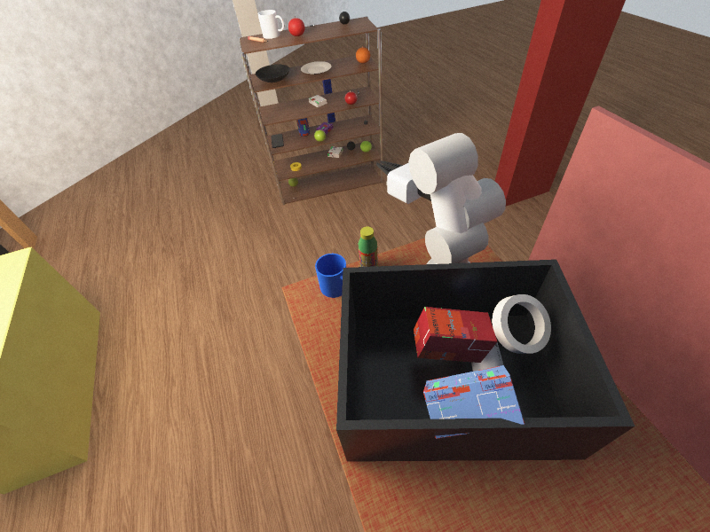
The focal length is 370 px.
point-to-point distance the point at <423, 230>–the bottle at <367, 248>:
1427 mm
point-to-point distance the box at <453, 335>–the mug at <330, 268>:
372 mm
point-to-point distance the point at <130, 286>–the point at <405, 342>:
1888 mm
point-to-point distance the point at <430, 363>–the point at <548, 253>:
707 mm
